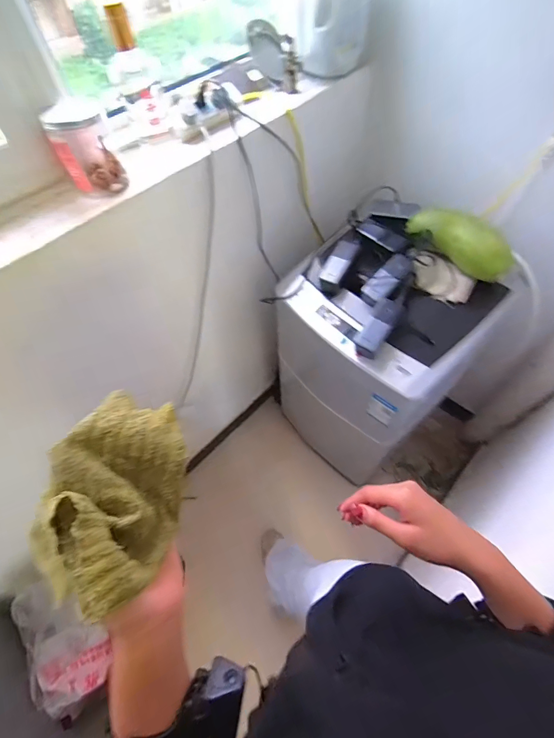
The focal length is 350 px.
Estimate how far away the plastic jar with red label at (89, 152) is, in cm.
58.8
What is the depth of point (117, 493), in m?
0.23
